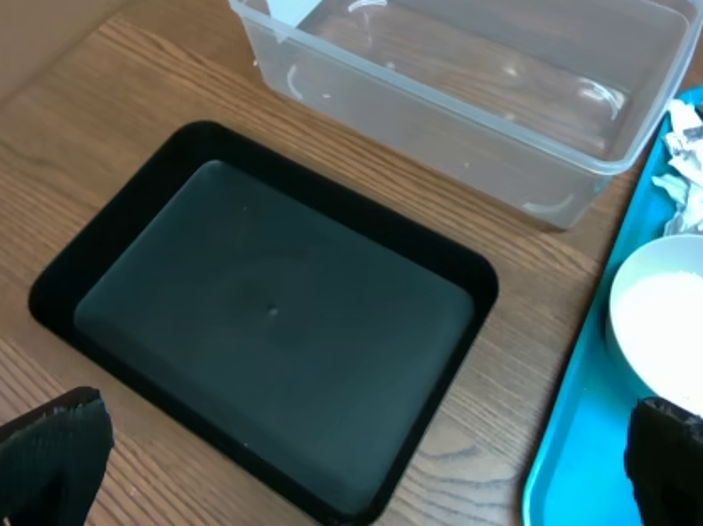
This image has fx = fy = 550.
In the end effector's frame, what displacement reaches the smooth teal tray near x=579, y=493 (metres)? Count right and down and forward as positive. Answer: (0.126, 0.215, 0.151)
How far would my fingertips travel in a straight line to get to the bowl near x=702, y=256 (metres)? Answer: 0.346
How should I move, left or right, to get my gripper in line with the black tray near x=280, y=308? Answer: left
Compute the distance along the gripper's forward axis from the finger tips to the black tray near x=280, y=308. (in metres) Answer: 0.253
